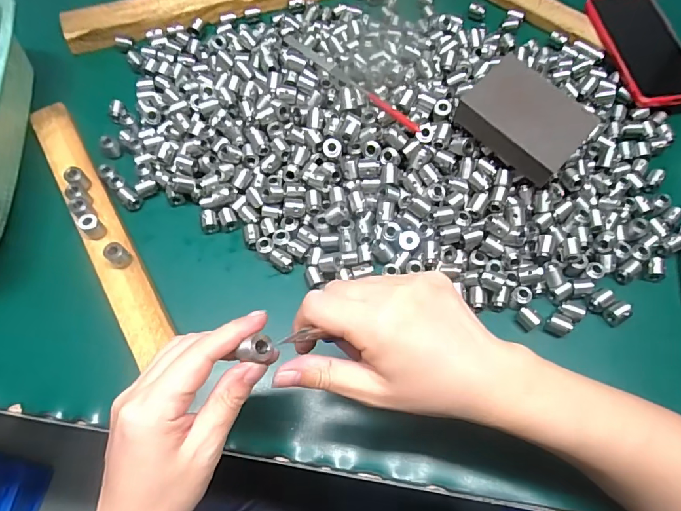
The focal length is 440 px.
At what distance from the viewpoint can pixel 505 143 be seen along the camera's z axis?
1.211 ft

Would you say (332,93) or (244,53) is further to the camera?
(244,53)

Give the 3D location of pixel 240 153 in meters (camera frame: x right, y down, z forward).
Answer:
(-0.091, -0.092, 0.422)

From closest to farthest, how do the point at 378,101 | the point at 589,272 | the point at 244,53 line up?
the point at 589,272 → the point at 378,101 → the point at 244,53

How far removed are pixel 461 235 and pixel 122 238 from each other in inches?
11.59

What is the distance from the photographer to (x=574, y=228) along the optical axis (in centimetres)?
37.9

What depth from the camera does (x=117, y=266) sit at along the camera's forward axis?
37.7 centimetres

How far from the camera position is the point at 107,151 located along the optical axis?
0.449 meters

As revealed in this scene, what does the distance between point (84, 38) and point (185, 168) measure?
22.9cm

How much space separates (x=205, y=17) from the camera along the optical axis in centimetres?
53.6

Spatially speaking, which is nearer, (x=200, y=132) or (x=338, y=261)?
(x=338, y=261)

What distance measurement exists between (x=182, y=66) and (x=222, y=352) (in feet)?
1.243

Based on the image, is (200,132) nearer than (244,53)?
Yes

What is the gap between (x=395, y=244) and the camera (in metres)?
0.383

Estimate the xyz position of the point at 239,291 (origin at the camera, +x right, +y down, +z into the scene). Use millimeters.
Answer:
(-88, 34, 391)

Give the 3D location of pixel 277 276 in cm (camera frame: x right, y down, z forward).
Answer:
(-5.5, 2.0, 39.3)

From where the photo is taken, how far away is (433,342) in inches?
9.10

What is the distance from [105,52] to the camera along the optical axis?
1.760 feet

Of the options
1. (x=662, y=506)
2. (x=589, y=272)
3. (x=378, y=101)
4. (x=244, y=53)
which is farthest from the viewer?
(x=244, y=53)

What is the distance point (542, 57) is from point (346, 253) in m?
0.283

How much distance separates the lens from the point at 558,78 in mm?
455

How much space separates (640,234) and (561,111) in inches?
5.24

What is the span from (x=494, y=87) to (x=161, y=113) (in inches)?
12.47
